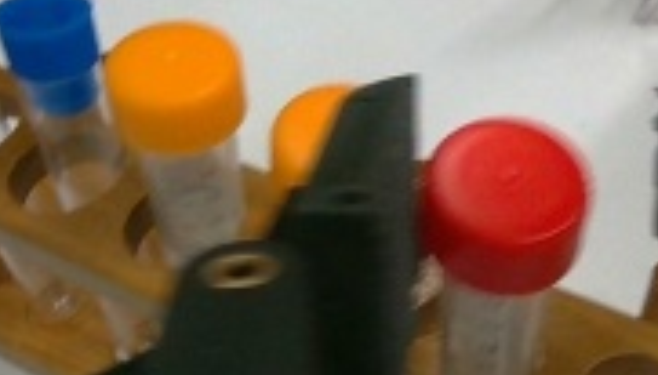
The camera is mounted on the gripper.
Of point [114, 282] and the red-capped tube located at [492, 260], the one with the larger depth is point [114, 282].
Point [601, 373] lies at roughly 132 mm from the camera.
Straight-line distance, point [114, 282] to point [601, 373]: 88 mm.
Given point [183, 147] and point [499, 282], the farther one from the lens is point [183, 147].
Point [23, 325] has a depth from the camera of 234 mm.
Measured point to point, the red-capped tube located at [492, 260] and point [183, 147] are 60 mm apart.
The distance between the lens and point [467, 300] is 93 mm.
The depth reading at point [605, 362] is 130 mm.
